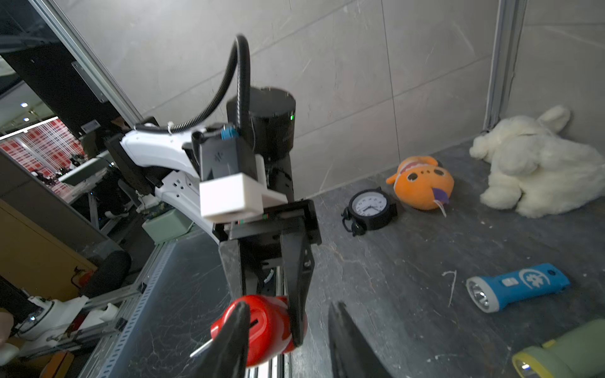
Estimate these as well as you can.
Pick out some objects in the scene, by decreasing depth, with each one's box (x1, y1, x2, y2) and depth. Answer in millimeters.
- black alarm clock: [341, 187, 397, 236]; 538 mm
- orange plush toy: [386, 156, 454, 216]; 465 mm
- blue flashlight: [466, 263, 570, 313]; 314 mm

